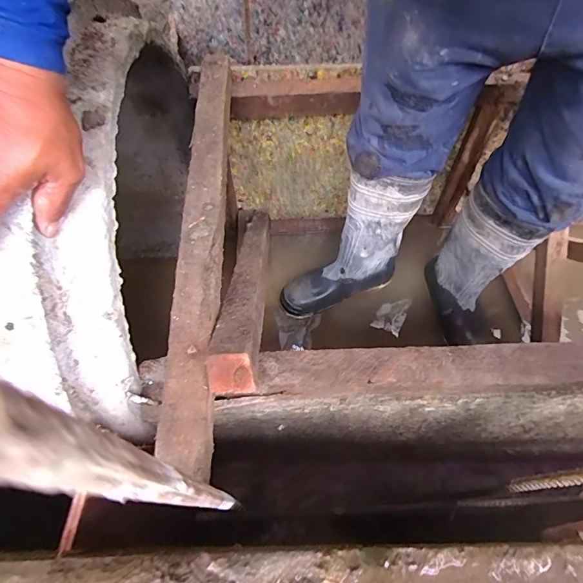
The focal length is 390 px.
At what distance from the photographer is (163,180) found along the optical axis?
36.52 inches

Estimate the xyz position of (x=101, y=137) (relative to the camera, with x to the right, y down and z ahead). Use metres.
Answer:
(-0.181, -0.147, 0.369)

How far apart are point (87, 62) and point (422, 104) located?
41.7cm

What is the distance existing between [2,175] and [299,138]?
0.658 metres

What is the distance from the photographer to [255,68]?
2.380 ft

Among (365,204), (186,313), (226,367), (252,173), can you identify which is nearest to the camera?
(226,367)

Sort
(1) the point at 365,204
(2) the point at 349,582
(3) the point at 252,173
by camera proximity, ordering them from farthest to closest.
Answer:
(3) the point at 252,173, (1) the point at 365,204, (2) the point at 349,582

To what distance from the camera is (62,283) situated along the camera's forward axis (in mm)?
358

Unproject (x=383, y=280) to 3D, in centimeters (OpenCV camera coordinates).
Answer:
(22.4, -2.6, 94.5)

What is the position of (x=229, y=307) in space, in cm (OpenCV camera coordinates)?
(-7.2, 1.8, 44.6)

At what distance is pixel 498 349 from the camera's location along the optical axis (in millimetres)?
420

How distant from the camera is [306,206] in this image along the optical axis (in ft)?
3.339

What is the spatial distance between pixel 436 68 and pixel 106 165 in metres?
0.421

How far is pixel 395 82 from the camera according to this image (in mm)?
539

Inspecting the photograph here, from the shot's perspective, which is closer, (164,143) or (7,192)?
(7,192)

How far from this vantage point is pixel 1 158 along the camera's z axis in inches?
11.04

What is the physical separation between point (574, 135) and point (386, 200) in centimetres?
30.8

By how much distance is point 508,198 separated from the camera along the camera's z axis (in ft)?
2.004

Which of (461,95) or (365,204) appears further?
(365,204)

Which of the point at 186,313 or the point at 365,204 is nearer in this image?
the point at 186,313

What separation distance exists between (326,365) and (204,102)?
0.456 metres

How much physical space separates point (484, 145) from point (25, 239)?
863mm

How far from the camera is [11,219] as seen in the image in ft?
1.031
